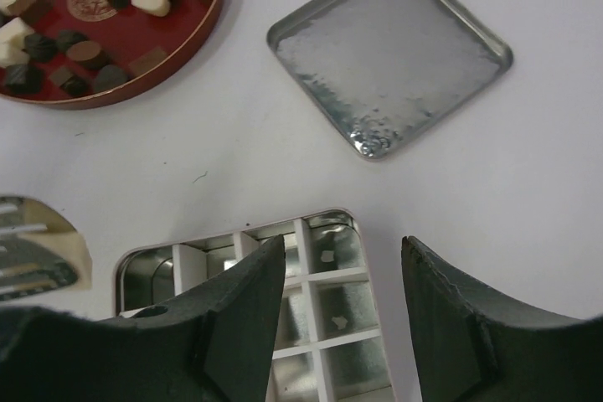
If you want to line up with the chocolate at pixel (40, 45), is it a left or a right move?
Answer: I'm going with left.
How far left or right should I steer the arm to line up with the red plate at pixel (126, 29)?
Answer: Estimate: 23.2 cm to the left.
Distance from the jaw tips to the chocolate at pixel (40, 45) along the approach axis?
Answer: 27.1 cm more.
